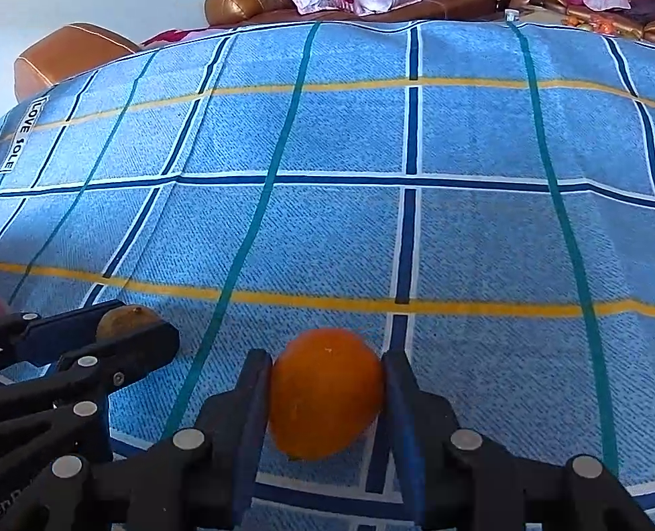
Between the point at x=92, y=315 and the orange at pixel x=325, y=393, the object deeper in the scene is the point at x=92, y=315.
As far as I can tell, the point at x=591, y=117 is 8.0 inches from the camera.
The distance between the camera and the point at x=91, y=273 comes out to 8.1 inches.
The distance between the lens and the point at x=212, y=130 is 10.1 inches.
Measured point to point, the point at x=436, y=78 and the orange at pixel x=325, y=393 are 8.5 inches apart.
